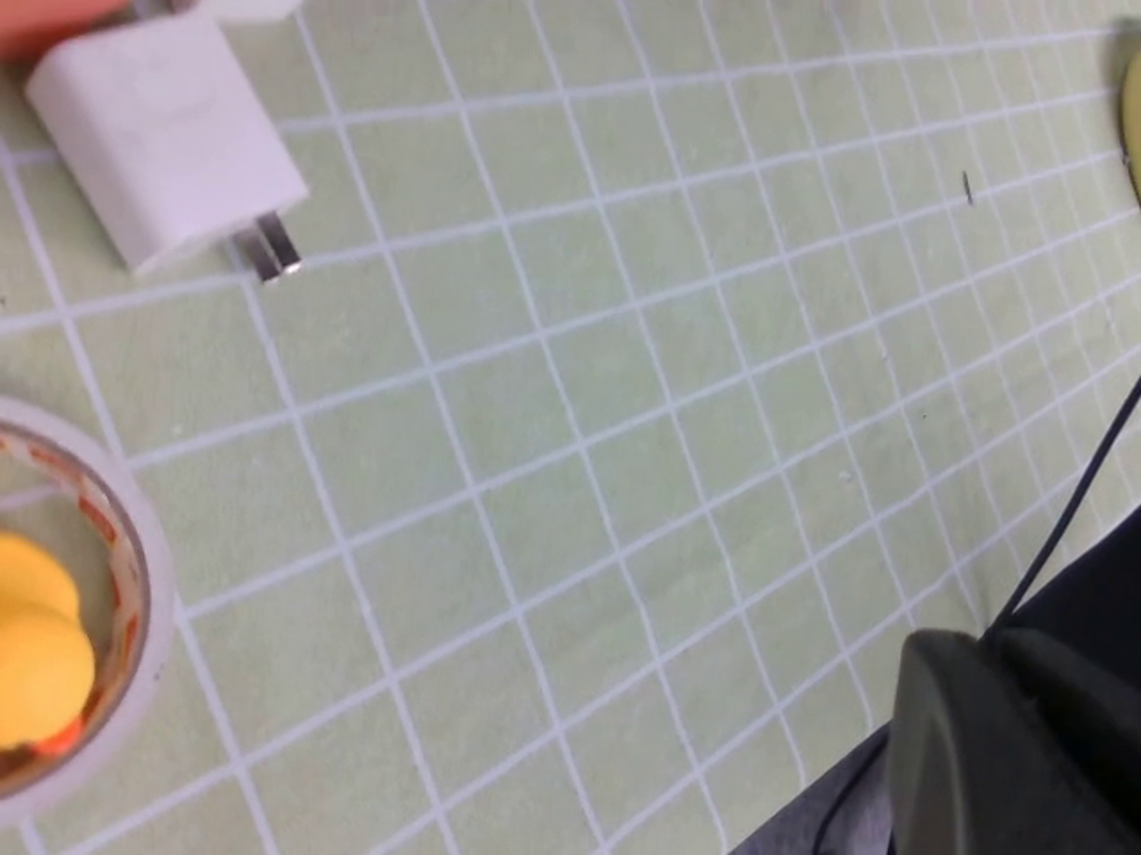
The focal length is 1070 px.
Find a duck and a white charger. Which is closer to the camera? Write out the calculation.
Duck: pixel (45, 645), depth ~ 21.2 cm
White charger: pixel (155, 120), depth ~ 26.0 cm
Comparison: 21.2 < 26.0
Answer: duck
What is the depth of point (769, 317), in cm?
43.6
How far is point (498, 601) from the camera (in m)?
0.328
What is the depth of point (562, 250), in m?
0.372
